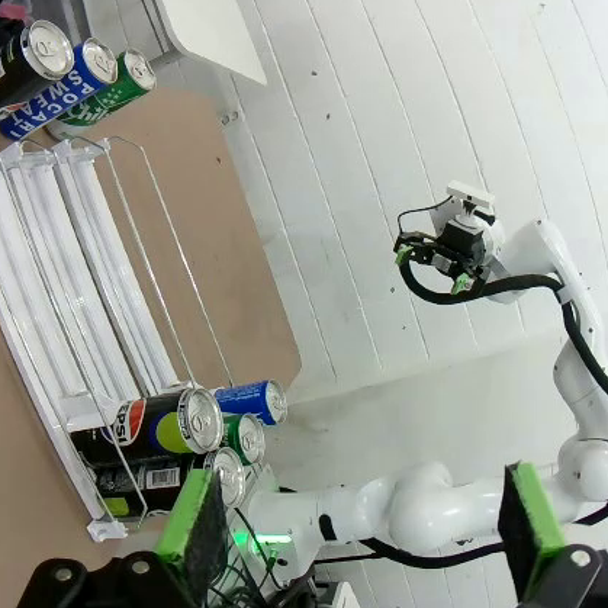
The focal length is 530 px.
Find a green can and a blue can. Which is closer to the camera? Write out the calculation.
Green can: at (243, 437), depth: about 48.5 cm
Blue can: at (93, 71), depth: about 41.7 cm
Compare the depths: 41.7 < 48.5
Closer to the camera: blue can
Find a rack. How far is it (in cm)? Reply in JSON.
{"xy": [74, 318], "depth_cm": 50.1}
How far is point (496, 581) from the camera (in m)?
2.081
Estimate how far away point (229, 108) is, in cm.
193.2
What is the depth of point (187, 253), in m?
0.767
